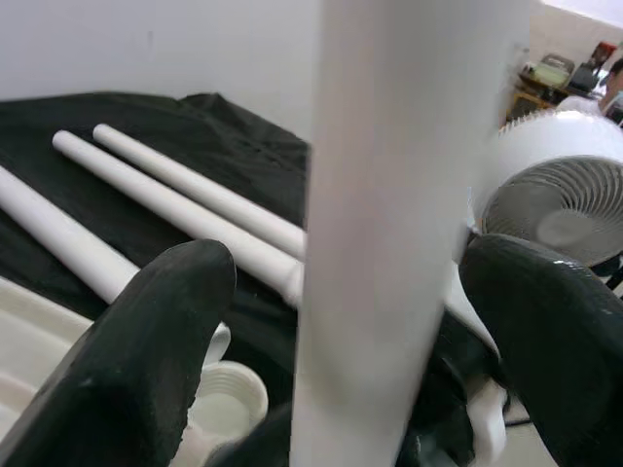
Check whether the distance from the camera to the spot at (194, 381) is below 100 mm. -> Yes.
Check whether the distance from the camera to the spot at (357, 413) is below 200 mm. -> Yes.
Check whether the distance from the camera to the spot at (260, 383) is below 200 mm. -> No.
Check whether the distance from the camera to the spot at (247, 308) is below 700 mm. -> Yes.
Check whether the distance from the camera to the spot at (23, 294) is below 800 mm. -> Yes.
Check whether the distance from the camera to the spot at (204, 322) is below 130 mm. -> Yes.
